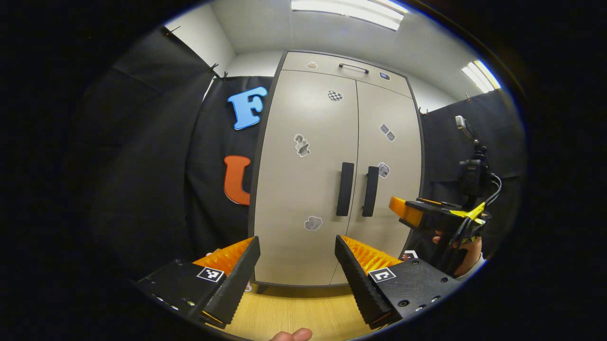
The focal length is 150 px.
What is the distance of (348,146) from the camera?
1.190ft

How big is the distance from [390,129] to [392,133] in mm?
15

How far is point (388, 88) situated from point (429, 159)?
3.021 ft

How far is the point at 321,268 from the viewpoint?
0.35 m

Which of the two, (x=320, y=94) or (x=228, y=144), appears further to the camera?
(x=228, y=144)

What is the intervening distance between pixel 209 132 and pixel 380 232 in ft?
3.25

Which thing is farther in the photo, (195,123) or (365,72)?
(195,123)

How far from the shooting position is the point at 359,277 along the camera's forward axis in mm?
70

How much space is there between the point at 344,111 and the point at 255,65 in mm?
1008

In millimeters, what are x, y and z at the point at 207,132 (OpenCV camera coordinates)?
(-573, -279, 753)

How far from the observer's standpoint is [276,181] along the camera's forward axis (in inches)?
13.87

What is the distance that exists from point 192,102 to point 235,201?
2.331 ft

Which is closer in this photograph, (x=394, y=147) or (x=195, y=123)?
(x=394, y=147)

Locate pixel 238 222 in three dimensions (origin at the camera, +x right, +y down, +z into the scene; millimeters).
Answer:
(-374, 330, 787)

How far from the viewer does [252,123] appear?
835 millimetres

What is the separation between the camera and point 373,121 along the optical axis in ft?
1.20

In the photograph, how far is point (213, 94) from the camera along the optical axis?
74.6 cm

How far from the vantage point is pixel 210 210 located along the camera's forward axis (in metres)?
0.76

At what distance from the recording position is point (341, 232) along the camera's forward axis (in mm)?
356

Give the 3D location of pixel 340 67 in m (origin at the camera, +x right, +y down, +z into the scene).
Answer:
(0.125, -0.401, 0.379)

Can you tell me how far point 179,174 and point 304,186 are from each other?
73.4 centimetres
